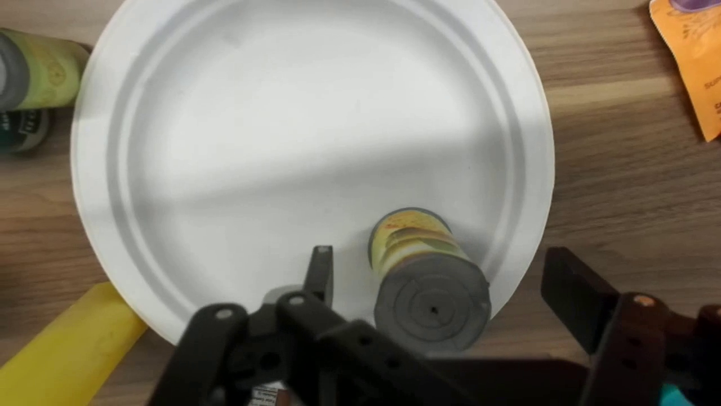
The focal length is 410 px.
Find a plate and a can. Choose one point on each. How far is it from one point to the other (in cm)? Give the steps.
Plate: pixel (284, 117), depth ~ 19.5 cm
Can: pixel (431, 313), depth ~ 15.6 cm
Gap across the image ~ 10.4 cm
Depth gap = 19.5 - 15.6 = 3.9 cm
Distance = sqrt(gap across the image**2 + depth gap**2) = sqrt(10.4**2 + 3.9**2) = 11.1 cm
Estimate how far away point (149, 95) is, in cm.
18.2
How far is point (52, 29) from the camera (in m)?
0.183
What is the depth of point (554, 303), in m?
0.154
